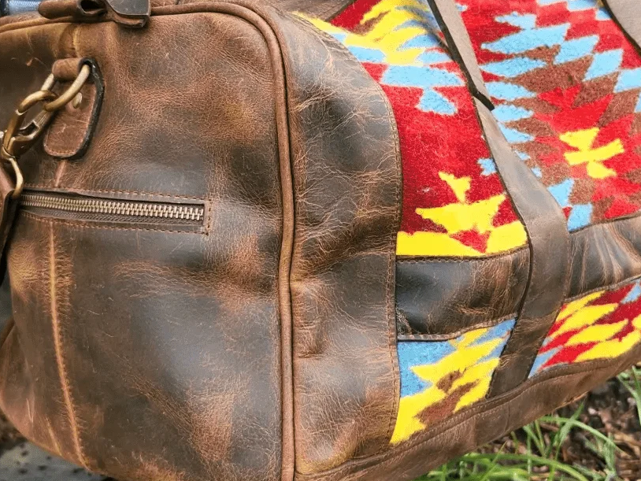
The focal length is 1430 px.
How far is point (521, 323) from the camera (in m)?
0.771
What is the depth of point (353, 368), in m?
0.714
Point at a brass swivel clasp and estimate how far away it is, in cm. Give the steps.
Pixel: (35, 121)
Edge pixels: (2, 160), (82, 64)
Apparent span = sqrt((82 - 2)**2 + (160 - 64)**2) = 125 px
Real span ~ 6.6 cm
Depth = focal length * real span / apparent span = 1430 * 6.6 / 125 = 75.5 cm
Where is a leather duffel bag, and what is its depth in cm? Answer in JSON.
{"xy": [353, 191], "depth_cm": 70.5}
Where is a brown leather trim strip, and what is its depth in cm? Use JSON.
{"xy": [287, 224], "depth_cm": 70.0}
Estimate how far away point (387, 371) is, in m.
0.721
